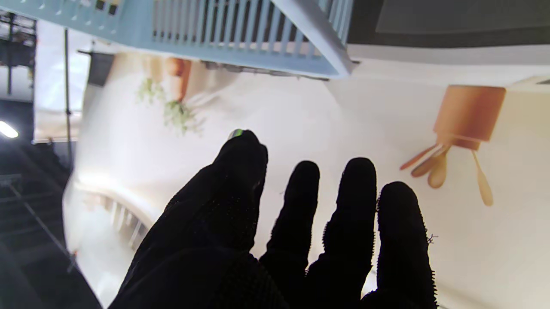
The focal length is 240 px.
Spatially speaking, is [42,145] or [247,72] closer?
[247,72]

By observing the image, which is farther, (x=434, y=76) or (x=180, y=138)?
(x=180, y=138)

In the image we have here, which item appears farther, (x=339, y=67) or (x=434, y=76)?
(x=434, y=76)

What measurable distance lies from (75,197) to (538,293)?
1.447 metres

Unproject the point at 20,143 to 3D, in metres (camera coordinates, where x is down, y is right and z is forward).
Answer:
(-0.247, -4.151, 3.889)

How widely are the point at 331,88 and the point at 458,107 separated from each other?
21.0 cm

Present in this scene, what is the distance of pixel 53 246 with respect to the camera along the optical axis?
2736mm

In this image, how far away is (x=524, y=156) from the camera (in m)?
0.306

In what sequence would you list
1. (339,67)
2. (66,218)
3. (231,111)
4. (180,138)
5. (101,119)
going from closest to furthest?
(339,67)
(231,111)
(180,138)
(101,119)
(66,218)

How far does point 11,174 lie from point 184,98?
4.339 m

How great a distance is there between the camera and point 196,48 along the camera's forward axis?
39.4cm

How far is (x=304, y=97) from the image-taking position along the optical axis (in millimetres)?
506

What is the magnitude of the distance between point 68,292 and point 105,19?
3.039m

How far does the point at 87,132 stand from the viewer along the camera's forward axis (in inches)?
38.99

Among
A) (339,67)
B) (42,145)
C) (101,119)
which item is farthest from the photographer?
(42,145)

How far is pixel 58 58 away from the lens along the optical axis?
2.294 meters

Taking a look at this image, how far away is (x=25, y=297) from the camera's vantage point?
2.138m

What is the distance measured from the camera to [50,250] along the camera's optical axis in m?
2.678

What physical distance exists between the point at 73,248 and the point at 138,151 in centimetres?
75.2

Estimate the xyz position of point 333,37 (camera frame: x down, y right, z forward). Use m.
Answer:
(-0.100, 0.054, 0.192)

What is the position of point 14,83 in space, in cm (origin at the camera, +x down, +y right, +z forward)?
(-92.3, -312.0, 283.5)

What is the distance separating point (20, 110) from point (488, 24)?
474.1 cm

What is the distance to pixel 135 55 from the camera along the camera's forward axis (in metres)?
0.830
